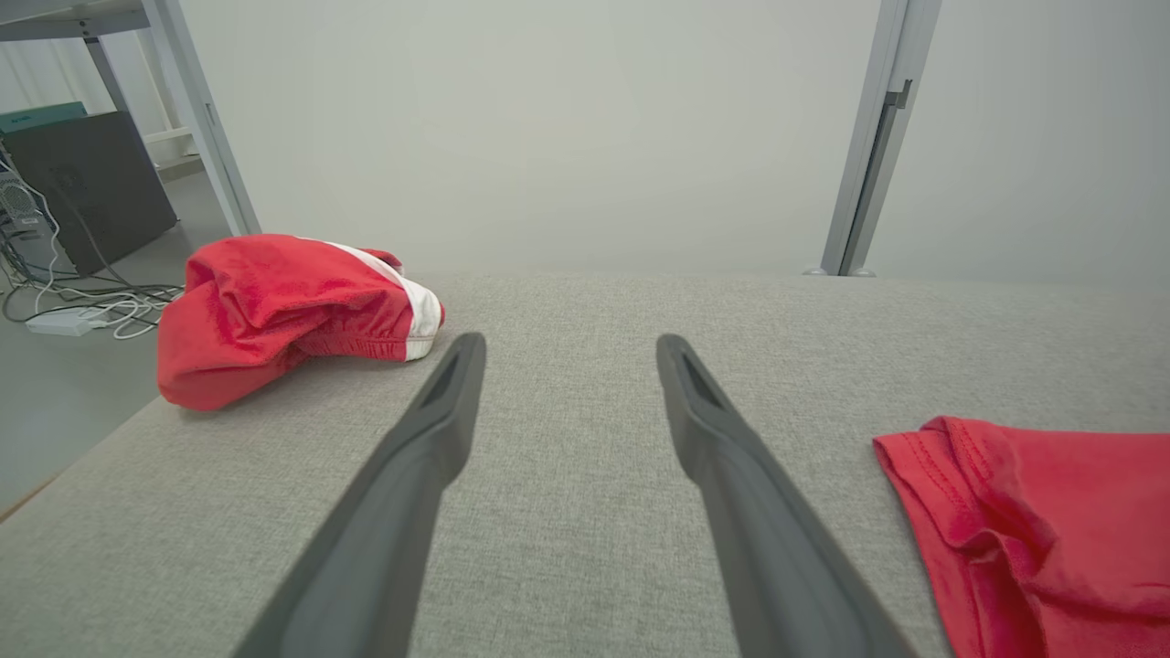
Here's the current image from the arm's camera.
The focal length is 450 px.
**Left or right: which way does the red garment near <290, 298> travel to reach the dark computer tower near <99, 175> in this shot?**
left

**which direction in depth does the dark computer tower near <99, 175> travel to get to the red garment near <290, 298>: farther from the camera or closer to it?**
closer

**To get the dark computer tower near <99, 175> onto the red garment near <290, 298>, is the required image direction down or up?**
down

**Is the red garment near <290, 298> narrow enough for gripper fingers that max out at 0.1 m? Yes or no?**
yes

